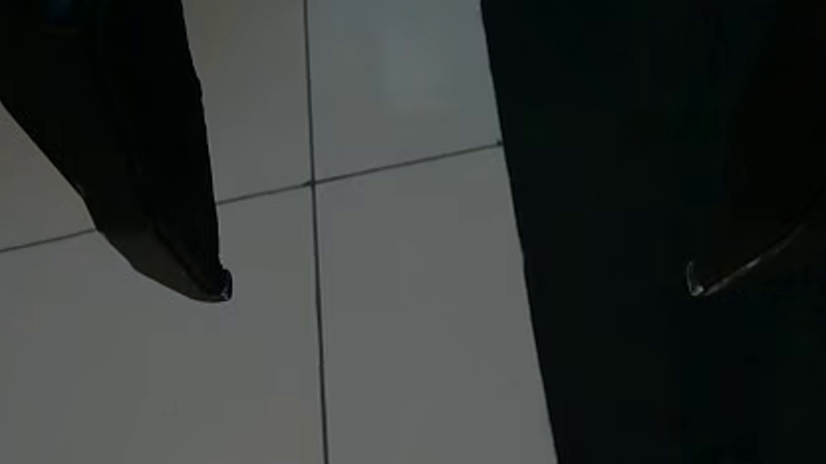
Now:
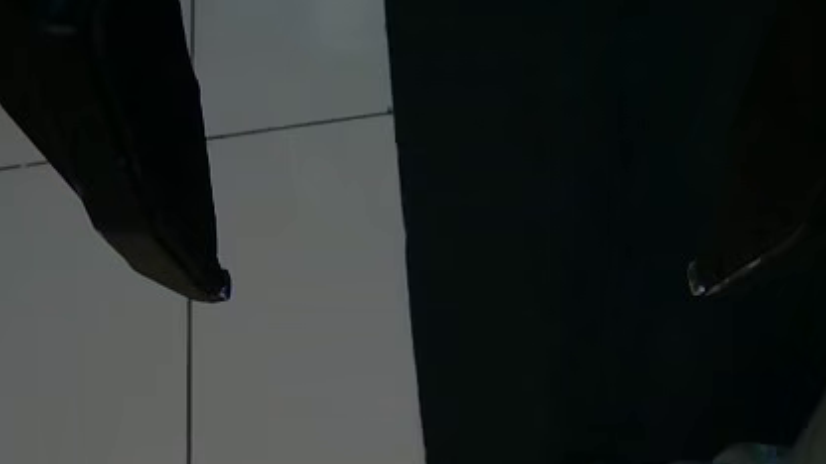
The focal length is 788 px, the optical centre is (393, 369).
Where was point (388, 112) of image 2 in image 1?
[497, 144]
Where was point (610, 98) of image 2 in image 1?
[714, 116]
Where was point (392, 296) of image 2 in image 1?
[512, 316]
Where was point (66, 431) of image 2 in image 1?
[209, 457]
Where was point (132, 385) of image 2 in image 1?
[268, 412]
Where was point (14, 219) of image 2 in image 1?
hidden
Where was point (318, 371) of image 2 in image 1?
[446, 391]
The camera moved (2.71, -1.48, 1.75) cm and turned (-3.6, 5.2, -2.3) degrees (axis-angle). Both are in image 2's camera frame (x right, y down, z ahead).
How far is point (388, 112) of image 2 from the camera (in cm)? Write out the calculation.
Match in image 1: (497, 144)
Lens distortion: small
Corrected for the turn = (497, 144) rotated by (3.6, -5.2, 2.3) degrees = (436, 95)
Parallax in x = 436 − 388 = 48 px
Pixels from centre = 436 − 393 = 43 px
Depth = (focal length × move right − pixels from centre × move ahead) ÷ parallax = (788 × 2.71 − 43 × 1.75) ÷ 48 = (2135.48 − 75.25) ÷ 48 = 2060.23 ÷ 48 = 42.9 cm
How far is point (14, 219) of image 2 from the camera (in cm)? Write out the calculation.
Match in image 1: hidden, so can't triangulate
Estimated depth ≈ 44.4 cm
